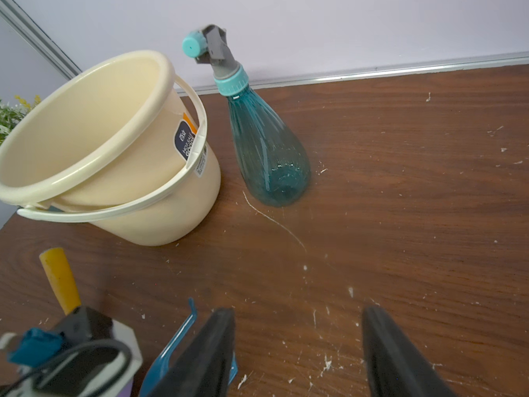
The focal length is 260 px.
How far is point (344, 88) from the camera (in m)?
0.499
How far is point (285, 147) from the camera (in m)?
0.327
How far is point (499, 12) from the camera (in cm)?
37.1
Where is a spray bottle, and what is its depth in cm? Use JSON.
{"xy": [272, 157], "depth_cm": 32.1}
